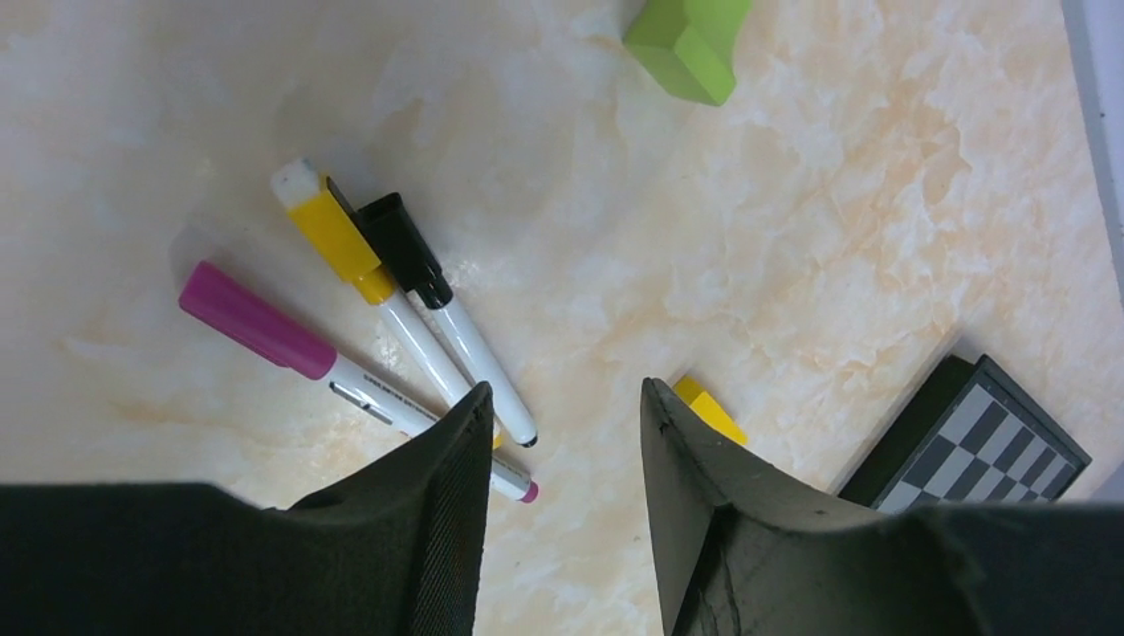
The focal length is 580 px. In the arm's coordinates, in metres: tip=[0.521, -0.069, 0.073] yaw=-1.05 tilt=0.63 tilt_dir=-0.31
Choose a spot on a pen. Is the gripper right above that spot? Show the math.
Pen: at (385, 224)
Where the gripper would land: (498, 315)
Error right in the image ≈ -0.035 m
Error up in the image ≈ 0.040 m
Image right, in the arm's axes = (cos(yaw), sin(yaw)) = (cos(-1.05), sin(-1.05)) = (0.498, -0.867)
Image up, in the arm's axes = (-sin(yaw), cos(yaw)) = (0.867, 0.498)
Move = error right × image right + error up × image up = -0.035 × (0.498, -0.867) + 0.040 × (0.867, 0.498) = (0.017, 0.050) m
Goal = tip + move = (0.521, -0.069) + (0.017, 0.050) = (0.538, -0.019) m
Distance to move = √(0.017² + 0.050²) = 0.053 m
Lined up (within 0.02 m)? 0.053 ≥ 0.02, so no
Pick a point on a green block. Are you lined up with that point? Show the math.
Green block: at (680, 36)
Where the gripper would land: (498, 315)
Error right in the image ≈ 0.042 m
Error up in the image ≈ 0.083 m
Image right, in the arm's axes = (cos(yaw), sin(yaw)) = (cos(-1.05), sin(-1.05)) = (0.498, -0.867)
Image up, in the arm's axes = (-sin(yaw), cos(yaw)) = (0.867, 0.498)
Move = error right × image right + error up × image up = 0.042 × (0.498, -0.867) + 0.083 × (0.867, 0.498) = (0.093, 0.005) m
Goal = tip + move = (0.521, -0.069) + (0.093, 0.005) = (0.614, -0.064) m
Distance to move = √(0.093² + 0.005²) = 0.093 m
Lined up (within 0.02 m)? 0.093 ≥ 0.02, so no
